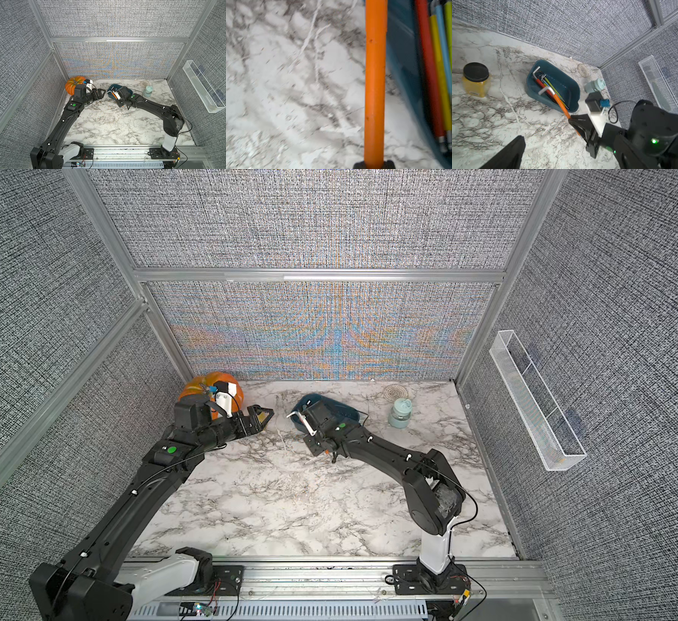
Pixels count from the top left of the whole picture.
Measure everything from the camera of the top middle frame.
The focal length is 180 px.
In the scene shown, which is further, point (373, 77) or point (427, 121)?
point (427, 121)

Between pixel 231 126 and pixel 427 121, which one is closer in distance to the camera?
pixel 427 121

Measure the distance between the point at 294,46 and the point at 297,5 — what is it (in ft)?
0.180

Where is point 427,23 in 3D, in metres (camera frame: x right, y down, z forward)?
(0.117, -0.075, 0.215)

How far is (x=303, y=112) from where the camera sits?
234mm

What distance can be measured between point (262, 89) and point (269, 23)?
0.082 meters

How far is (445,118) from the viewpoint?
0.199 meters

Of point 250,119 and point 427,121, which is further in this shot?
point 250,119

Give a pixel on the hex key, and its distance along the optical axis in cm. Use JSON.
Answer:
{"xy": [374, 69], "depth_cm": 8.3}

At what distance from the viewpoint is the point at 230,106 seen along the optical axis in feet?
0.797

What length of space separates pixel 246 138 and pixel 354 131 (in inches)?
4.87

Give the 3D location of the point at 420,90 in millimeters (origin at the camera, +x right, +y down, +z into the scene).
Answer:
(109, 7, 223)

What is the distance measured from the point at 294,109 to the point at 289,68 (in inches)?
1.94

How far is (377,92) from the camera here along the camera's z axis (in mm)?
83

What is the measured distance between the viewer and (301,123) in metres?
0.232

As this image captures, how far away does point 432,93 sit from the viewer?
0.679ft

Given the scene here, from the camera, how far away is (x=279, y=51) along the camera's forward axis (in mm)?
248

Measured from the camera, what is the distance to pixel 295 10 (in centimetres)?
25.5
